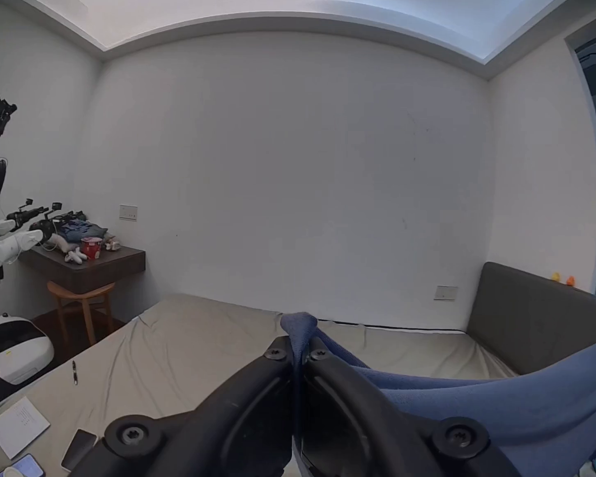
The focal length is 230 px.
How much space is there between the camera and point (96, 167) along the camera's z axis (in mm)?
1322

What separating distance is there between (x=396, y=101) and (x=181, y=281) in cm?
176.5

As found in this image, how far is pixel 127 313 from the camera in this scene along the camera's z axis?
1.441 m

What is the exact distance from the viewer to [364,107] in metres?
1.213

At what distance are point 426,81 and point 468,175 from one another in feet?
2.213

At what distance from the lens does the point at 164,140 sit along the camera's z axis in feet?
4.222

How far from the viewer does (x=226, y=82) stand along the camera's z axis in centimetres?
124.1

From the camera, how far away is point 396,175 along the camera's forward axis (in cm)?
124.0

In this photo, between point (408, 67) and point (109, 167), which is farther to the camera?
point (109, 167)

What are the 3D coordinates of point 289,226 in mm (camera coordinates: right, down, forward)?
(-48, -69, 1305)

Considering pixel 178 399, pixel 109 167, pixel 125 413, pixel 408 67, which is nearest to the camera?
pixel 125 413

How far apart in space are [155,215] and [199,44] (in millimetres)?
1304

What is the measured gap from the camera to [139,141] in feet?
4.242

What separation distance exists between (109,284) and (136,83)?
4.879ft

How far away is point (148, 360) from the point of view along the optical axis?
2.292ft

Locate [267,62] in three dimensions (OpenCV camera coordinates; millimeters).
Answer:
(-192, -1128, 1218)

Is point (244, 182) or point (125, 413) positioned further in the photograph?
point (244, 182)

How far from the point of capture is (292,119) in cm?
124.6

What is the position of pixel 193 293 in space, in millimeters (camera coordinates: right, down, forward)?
(-668, 351, 1379)

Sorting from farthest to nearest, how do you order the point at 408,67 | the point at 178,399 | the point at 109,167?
the point at 109,167 → the point at 408,67 → the point at 178,399

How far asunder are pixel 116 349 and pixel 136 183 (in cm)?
110.6

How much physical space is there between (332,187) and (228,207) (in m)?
0.604
